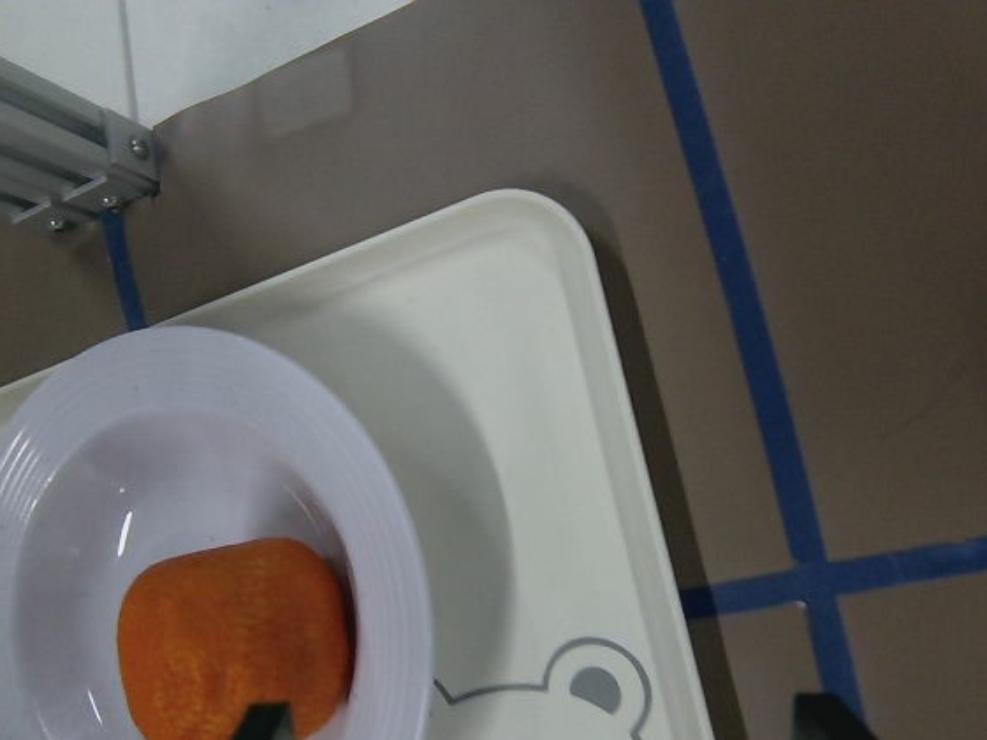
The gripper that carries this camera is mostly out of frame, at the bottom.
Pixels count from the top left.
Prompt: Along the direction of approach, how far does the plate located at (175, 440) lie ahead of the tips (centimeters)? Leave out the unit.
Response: 15.9

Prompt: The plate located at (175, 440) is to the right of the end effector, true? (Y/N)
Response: N

